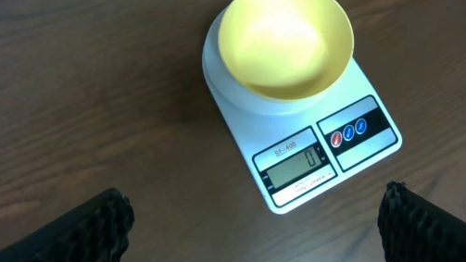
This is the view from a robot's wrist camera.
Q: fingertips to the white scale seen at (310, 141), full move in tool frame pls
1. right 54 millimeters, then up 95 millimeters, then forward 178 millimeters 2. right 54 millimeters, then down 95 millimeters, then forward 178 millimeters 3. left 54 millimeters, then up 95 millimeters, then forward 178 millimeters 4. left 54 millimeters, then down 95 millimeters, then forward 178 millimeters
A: 2. right 54 millimeters, then down 95 millimeters, then forward 178 millimeters
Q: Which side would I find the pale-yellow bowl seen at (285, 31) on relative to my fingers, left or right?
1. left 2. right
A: 2. right
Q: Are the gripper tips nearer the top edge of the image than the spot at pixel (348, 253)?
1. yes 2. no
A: 1. yes
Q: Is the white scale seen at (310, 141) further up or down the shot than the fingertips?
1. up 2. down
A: 1. up
